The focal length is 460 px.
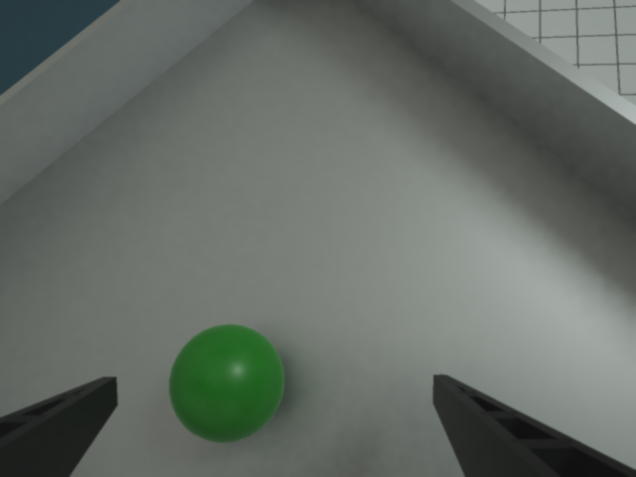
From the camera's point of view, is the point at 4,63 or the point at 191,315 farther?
the point at 4,63

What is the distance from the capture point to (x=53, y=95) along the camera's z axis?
0.216 metres

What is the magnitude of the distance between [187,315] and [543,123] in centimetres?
16.3

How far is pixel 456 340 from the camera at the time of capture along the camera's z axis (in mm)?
169

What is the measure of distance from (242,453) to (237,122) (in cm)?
14.7

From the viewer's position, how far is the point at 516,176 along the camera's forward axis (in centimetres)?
18.4

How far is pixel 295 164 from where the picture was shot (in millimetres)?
208

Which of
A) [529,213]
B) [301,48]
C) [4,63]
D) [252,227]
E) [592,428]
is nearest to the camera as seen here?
[592,428]

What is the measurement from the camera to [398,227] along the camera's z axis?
188 mm

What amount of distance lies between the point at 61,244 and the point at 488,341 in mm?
197

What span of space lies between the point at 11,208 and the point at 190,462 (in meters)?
0.161

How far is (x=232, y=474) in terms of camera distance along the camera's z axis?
0.170m

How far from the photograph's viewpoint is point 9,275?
22.2 centimetres

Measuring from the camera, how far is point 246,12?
0.246 metres

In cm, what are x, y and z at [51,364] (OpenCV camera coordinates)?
(-11.7, 5.5, 20.2)

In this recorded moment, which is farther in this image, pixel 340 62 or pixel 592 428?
pixel 340 62

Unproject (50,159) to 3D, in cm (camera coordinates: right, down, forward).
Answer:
(-14.0, -4.1, 23.9)
